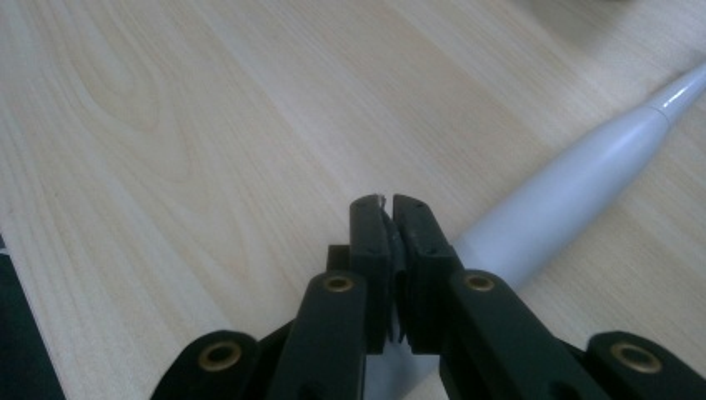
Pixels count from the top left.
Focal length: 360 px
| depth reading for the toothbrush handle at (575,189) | 135mm |
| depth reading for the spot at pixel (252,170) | 145mm |
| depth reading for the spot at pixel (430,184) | 145mm |
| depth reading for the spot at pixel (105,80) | 161mm |
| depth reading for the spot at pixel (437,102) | 162mm |
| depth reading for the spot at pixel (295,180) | 143mm |
